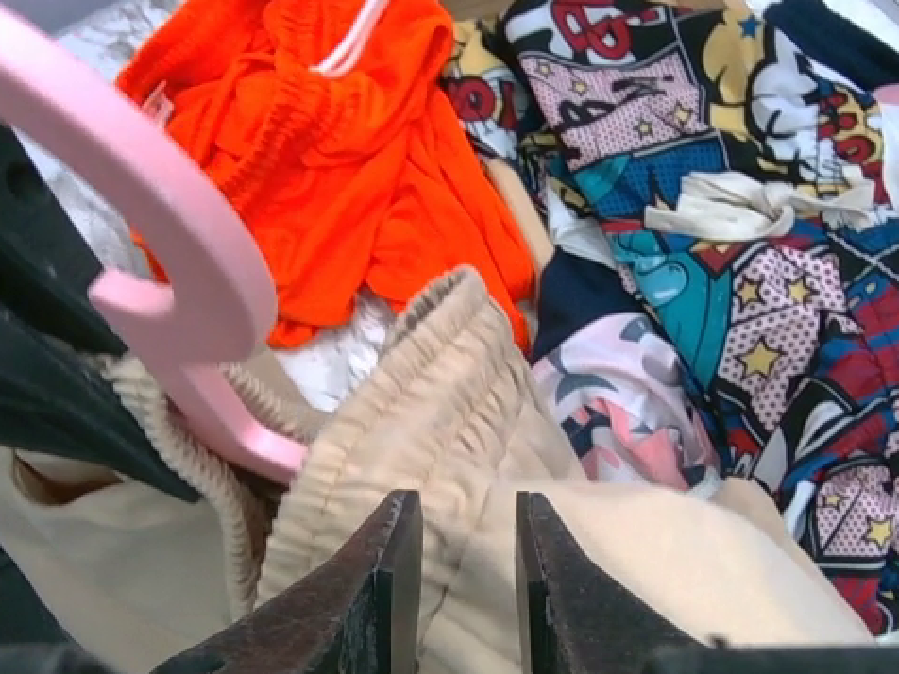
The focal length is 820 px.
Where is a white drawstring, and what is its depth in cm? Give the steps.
Location: (733, 210)
Endpoints: (648, 209), (872, 201)
Size in pixels = √((872 - 648)² + (209 - 201)²) = 224 px
Physical size ≈ 13.0 cm
Depth = focal length × physical size / size in pixels = 820 × 13.0 / 224 = 47.6 cm
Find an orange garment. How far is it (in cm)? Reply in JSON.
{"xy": [339, 159], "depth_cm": 52.2}
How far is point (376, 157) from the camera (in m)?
0.527
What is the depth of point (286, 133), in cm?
49.5
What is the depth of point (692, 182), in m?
0.495
